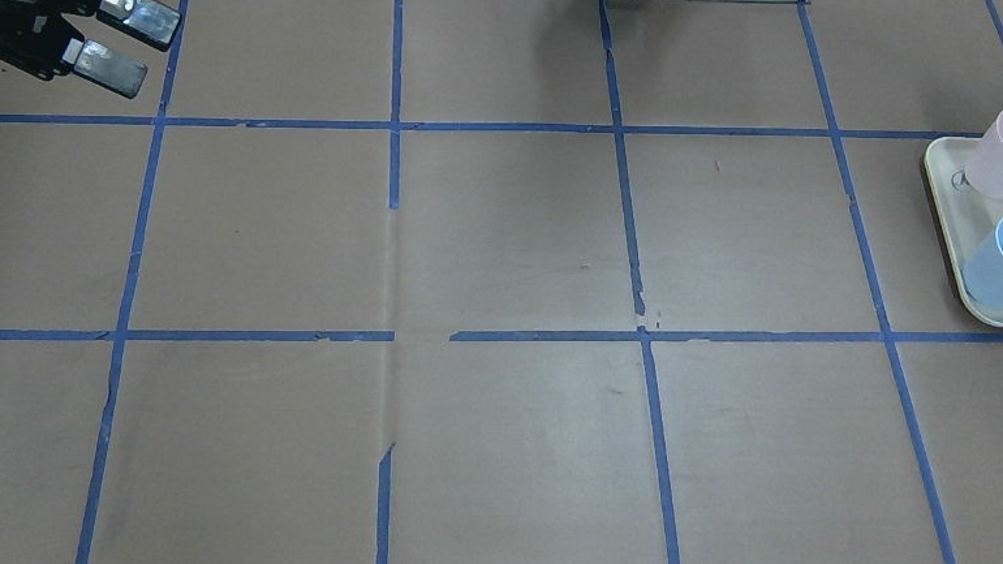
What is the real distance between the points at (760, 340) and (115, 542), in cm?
60.2
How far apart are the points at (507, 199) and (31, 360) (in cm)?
47.4
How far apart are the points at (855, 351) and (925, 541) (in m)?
0.173
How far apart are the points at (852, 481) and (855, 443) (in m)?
0.038
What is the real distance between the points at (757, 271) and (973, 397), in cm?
22.3
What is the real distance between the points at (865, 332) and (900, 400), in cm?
6.9
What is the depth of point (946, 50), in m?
1.056
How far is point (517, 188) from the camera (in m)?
0.935
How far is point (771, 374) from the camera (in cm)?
85.2
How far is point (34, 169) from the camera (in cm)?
92.4
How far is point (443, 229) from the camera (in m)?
0.908
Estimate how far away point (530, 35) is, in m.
1.039
